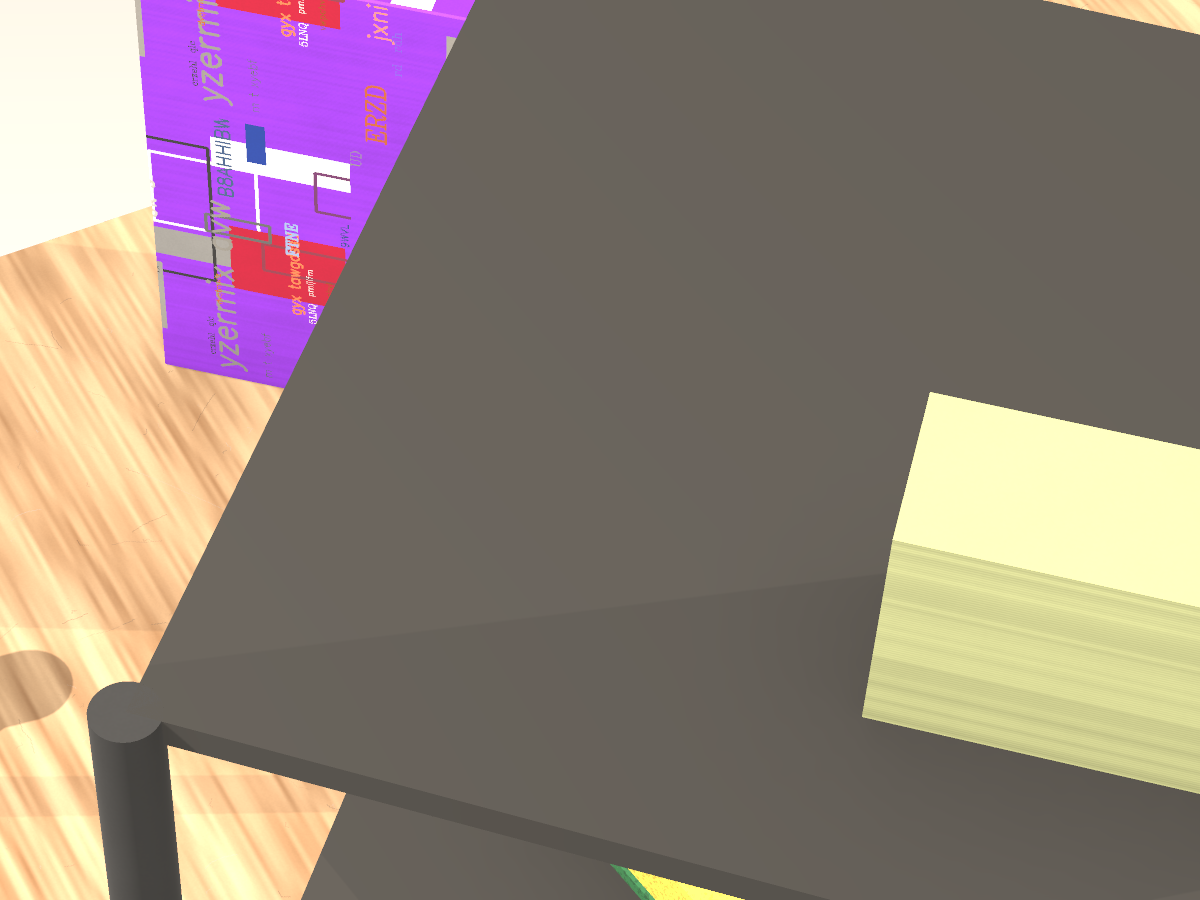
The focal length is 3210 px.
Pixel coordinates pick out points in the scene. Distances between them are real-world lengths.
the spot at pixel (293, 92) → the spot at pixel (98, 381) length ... 179 millimetres
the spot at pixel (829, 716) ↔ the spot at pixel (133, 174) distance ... 2025 millimetres
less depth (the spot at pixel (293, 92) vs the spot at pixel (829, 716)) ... the spot at pixel (829, 716)
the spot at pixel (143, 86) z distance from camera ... 1167 millimetres
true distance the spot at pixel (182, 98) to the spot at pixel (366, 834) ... 377 millimetres
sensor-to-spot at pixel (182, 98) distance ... 1166 millimetres
